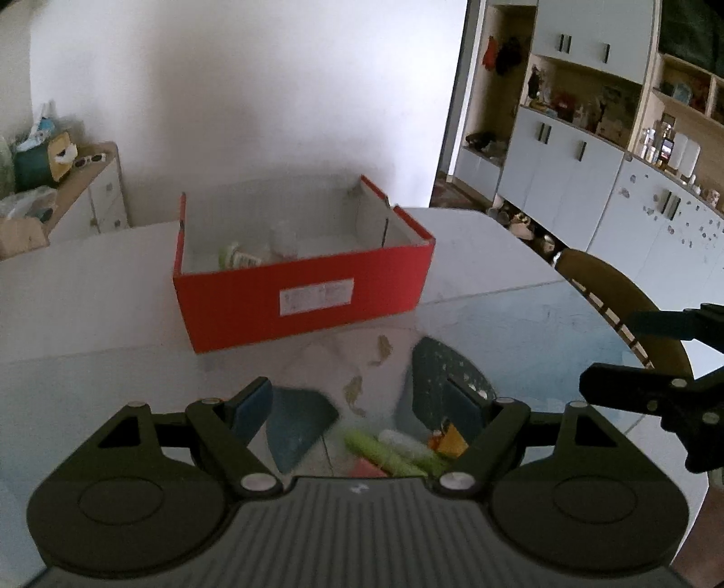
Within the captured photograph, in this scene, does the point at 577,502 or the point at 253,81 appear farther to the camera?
the point at 253,81

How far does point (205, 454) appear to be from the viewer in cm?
7.1

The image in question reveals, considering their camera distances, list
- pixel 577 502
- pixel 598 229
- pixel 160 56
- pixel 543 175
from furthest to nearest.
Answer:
pixel 543 175, pixel 598 229, pixel 160 56, pixel 577 502

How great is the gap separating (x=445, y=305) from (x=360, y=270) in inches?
6.27

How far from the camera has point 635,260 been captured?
4.750 ft

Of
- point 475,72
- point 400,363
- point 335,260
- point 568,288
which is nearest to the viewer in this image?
point 335,260

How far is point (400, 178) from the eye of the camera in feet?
4.373

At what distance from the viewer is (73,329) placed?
1.061 feet

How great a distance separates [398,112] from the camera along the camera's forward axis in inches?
44.82

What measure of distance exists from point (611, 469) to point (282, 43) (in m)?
1.217

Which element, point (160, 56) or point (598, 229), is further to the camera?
point (598, 229)

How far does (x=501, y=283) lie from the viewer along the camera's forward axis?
49.9 cm

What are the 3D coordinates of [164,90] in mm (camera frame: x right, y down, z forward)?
(-629, -680, 807)

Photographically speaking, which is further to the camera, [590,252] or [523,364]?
[590,252]

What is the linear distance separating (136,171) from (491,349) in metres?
1.201

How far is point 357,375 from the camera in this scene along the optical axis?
1.115 feet

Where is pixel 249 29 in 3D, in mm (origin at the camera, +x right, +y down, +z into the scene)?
(-345, -859, 778)

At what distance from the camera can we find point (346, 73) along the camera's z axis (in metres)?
0.986

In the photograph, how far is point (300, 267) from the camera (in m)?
0.306

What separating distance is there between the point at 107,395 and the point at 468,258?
0.546 m

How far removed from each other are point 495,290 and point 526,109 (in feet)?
7.383

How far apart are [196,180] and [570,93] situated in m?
2.523

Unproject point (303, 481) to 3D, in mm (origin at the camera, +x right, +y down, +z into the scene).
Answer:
(-10, 34, 56)
